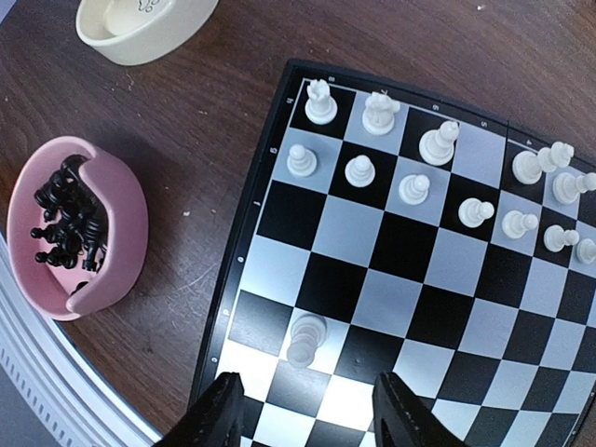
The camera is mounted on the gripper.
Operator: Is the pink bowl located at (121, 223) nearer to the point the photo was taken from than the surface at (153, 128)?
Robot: yes
